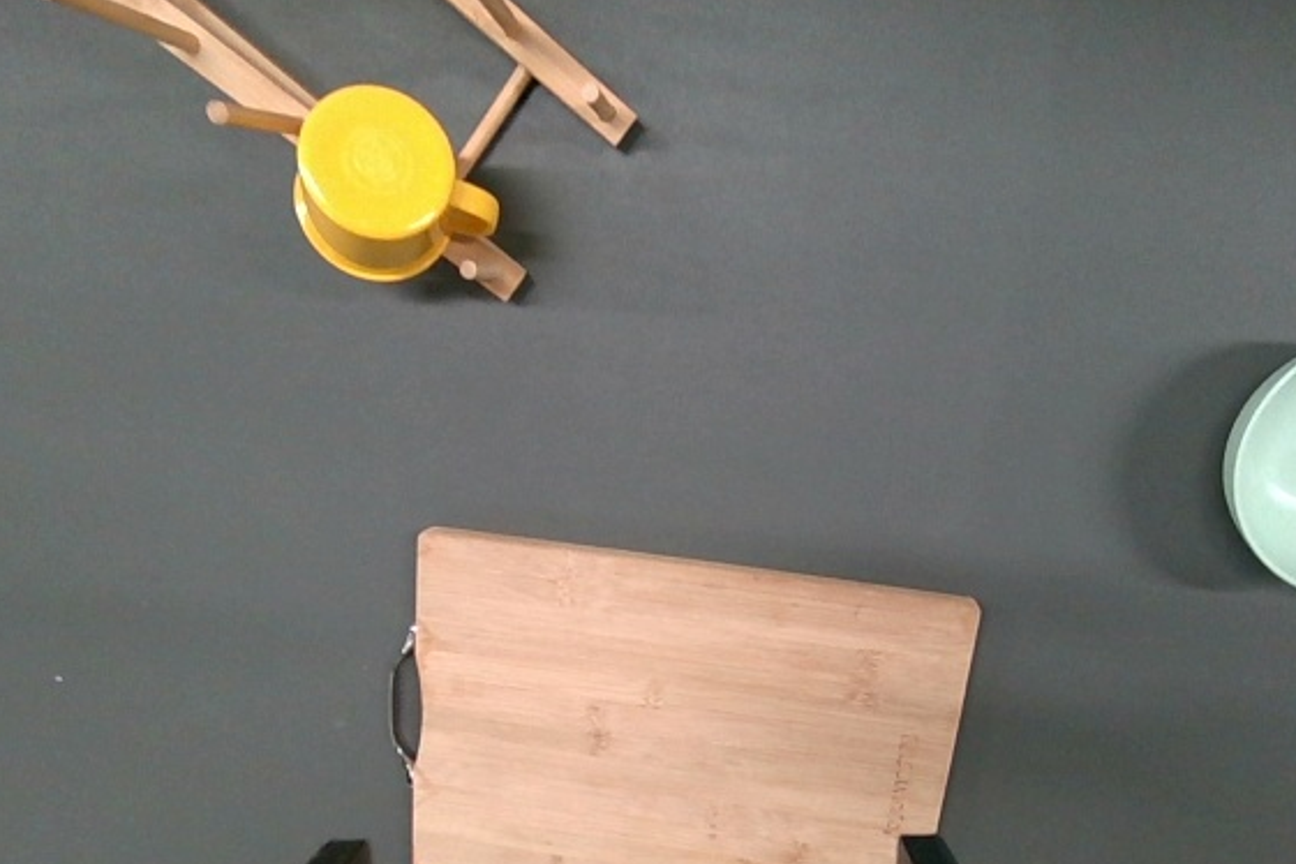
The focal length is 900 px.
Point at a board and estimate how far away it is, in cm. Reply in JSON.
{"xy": [712, 745], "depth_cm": 54.6}
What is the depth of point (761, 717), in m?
0.537
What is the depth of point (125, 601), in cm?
58.0
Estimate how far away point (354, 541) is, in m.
0.552
